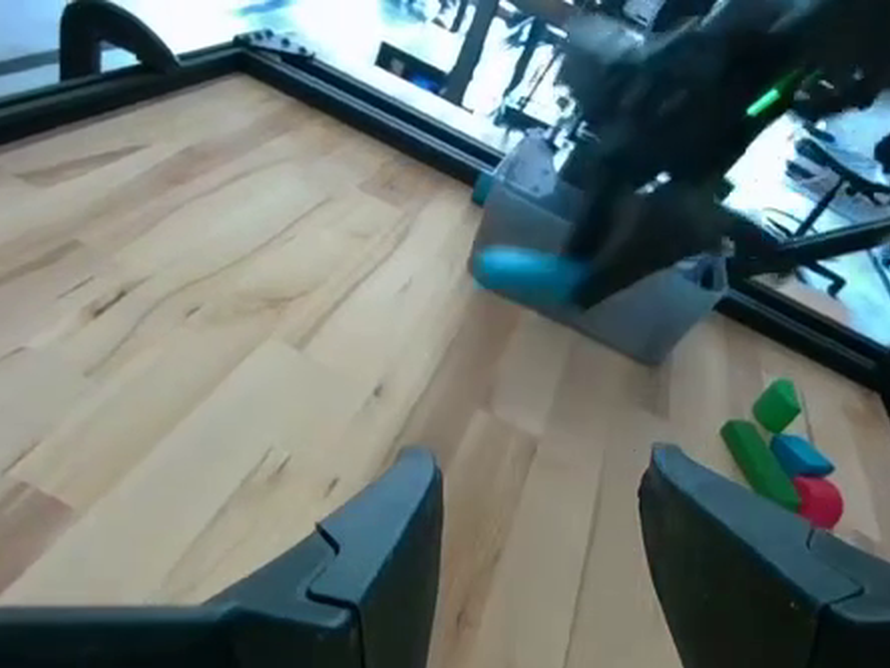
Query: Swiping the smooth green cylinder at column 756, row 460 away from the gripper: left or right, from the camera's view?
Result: Right.
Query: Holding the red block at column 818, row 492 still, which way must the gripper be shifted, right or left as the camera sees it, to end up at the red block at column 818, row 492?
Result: Right.
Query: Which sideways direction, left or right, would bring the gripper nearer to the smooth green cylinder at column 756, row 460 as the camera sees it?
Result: Right.
